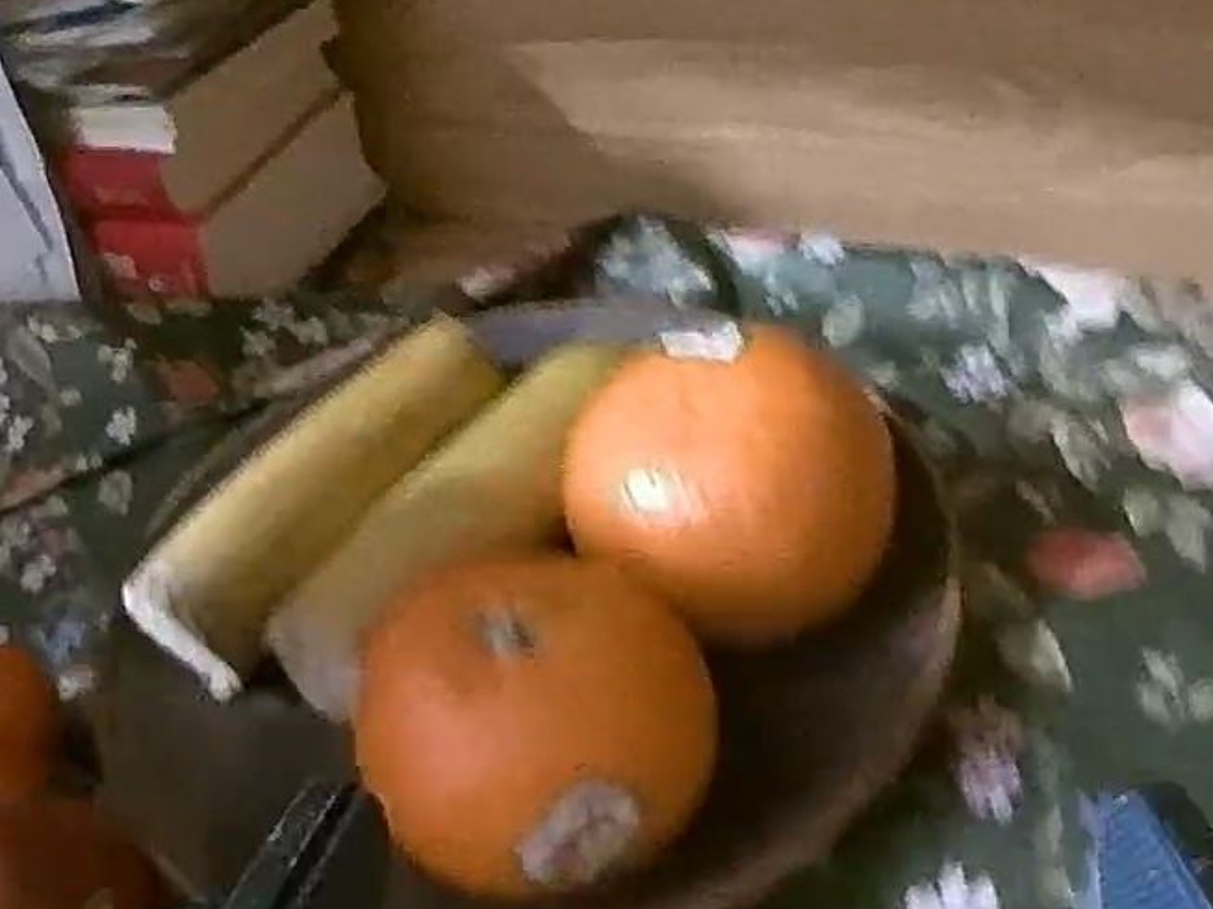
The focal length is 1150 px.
**The plate at (828, 718): which way does the orange at (540, 709) have to move to get there, right or left?**
Right

**Considering only width, is the orange at (540, 709) narrow enough to pass between fingers opened to 0.036 m? Return a boolean.**
False

